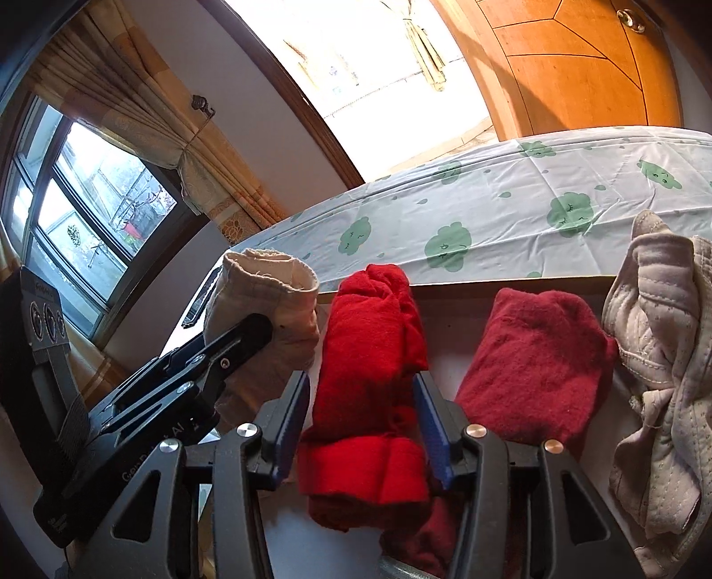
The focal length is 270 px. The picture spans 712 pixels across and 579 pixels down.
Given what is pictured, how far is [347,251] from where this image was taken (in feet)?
1.007

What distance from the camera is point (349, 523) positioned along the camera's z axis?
87 mm

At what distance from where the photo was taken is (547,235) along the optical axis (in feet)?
0.571

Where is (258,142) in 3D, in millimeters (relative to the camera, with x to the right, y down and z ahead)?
(-358, -589, 806)

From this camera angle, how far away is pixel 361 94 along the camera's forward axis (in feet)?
6.136

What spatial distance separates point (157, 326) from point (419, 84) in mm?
2779

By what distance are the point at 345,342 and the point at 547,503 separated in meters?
0.110

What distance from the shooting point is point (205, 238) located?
3.240 ft

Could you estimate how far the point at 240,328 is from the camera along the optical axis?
0.133m

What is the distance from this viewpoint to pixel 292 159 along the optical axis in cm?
87.6

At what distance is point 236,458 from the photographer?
2.40 inches

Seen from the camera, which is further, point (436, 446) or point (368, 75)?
point (368, 75)

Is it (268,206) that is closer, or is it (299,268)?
(299,268)

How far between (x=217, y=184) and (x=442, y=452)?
3.327ft

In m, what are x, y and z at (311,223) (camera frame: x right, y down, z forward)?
(-0.075, -0.133, 0.421)

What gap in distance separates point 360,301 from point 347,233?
20.2 cm

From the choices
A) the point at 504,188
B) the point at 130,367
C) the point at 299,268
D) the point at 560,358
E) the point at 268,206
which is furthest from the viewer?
the point at 130,367
